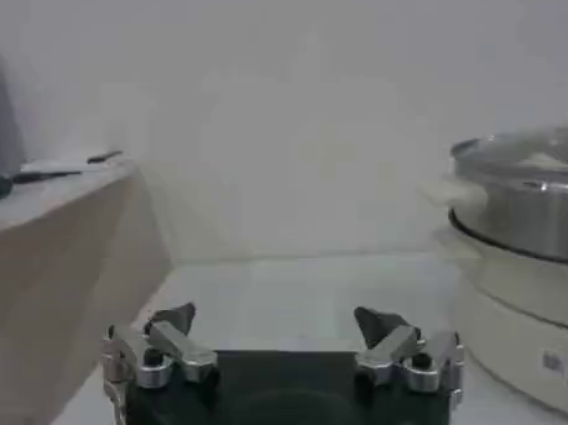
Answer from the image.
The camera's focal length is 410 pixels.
> How much is the distance from point 345,6 to point 119,51? (in cm)
40.8
> Estimate, in the real 3D scene, the distance from point 123,286 to point 17,159. (in cm)
33.5
> Is point 345,6 less than 40 centimeters from the camera?
Nope
> Is point 123,286 in front of point 119,51, as seen from the camera?
Nope
> Is the gap between the camera and point 541,157 smaller than 70 centimeters?
Yep
> Work out how far point 83,342 is from the camera's viewpoint. (in cm)
90.0
> Need depth of point 359,47 from the camera. (in cm)
69.7
> Please compute the straight-line distance between point 359,47 and point 541,157. (in cm)
34.4
